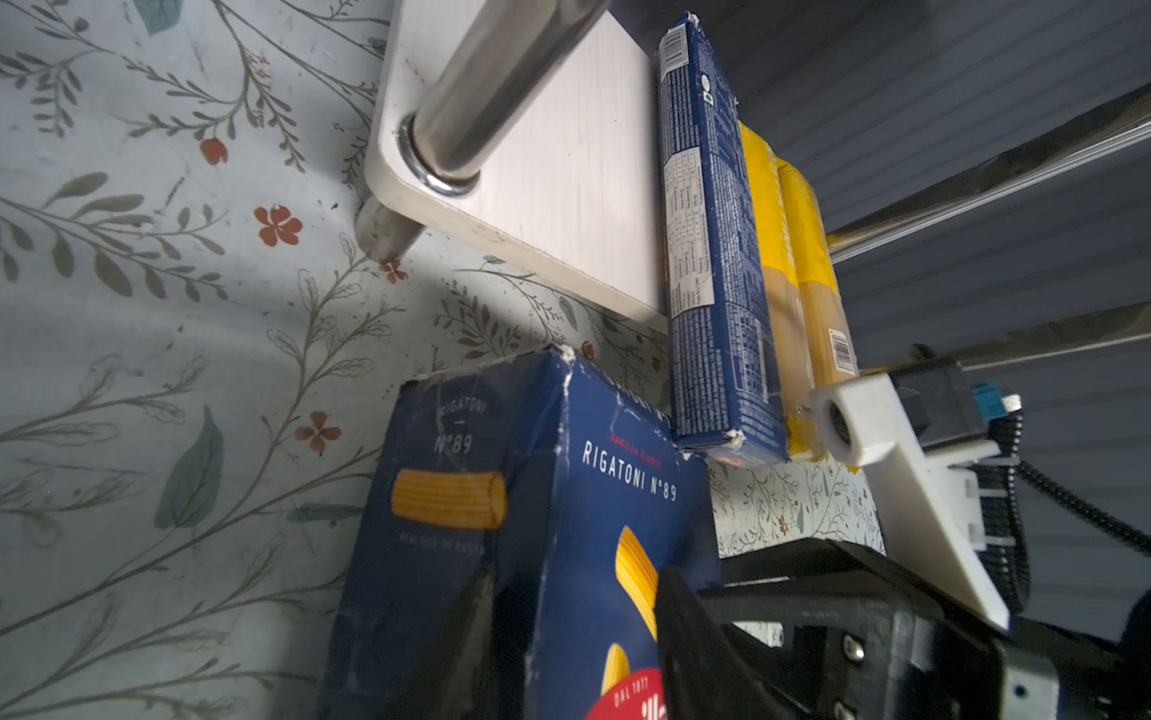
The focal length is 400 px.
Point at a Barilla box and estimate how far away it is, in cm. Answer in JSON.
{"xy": [537, 498], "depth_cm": 11.6}
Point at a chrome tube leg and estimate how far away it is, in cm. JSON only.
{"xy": [385, 231], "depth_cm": 16.8}
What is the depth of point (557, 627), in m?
0.107
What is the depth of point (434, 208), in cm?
14.3
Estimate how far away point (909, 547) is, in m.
0.163
